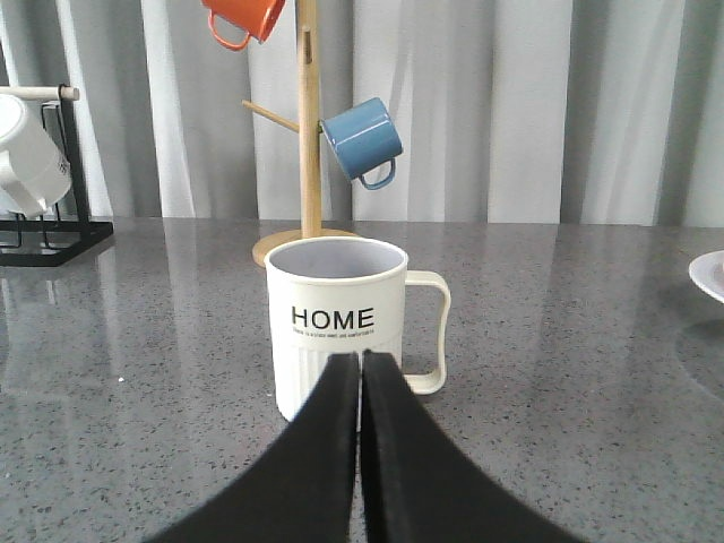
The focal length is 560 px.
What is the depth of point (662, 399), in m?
0.36
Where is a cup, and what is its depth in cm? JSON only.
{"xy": [363, 138], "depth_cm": 56.1}
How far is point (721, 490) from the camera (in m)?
0.28
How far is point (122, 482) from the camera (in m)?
0.29
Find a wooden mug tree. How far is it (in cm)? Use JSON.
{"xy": [308, 53], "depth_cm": 54.6}
